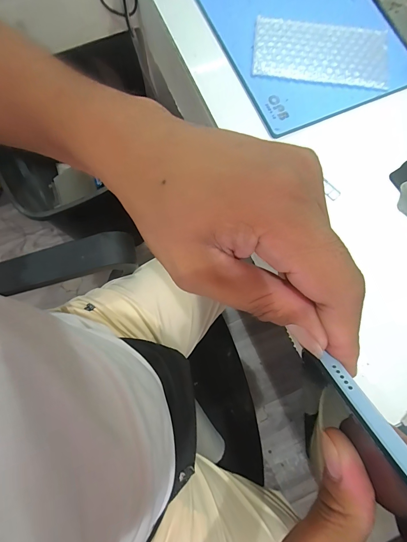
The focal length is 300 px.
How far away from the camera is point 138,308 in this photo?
469mm

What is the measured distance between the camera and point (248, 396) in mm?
590

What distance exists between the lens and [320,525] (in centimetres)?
12.8

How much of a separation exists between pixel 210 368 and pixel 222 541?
0.838 ft

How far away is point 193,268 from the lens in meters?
0.124

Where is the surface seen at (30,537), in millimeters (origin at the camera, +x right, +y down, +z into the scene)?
(-91, 140, 155)

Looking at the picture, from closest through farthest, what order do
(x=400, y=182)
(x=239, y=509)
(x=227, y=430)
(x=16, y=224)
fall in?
1. (x=400, y=182)
2. (x=239, y=509)
3. (x=227, y=430)
4. (x=16, y=224)

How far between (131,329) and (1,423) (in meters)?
0.299

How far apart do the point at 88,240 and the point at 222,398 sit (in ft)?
1.284

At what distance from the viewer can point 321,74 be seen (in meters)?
0.362

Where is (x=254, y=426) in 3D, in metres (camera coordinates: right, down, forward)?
(0.099, 0.302, 0.573)

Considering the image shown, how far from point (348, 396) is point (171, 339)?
39.7cm

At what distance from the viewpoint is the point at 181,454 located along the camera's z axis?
14.90 inches

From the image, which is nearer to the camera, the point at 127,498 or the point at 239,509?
the point at 127,498

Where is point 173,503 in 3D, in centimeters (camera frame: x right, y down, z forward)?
(-4.1, 32.2, 40.9)

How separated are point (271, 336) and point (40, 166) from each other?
0.975 meters

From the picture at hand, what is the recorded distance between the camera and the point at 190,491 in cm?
42.6

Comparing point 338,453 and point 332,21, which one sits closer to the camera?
point 338,453

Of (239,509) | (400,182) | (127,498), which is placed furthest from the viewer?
(239,509)

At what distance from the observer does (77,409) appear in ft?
0.734

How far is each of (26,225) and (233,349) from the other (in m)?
0.958

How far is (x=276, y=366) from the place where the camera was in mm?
1040

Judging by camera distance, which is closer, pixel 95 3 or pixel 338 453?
pixel 338 453
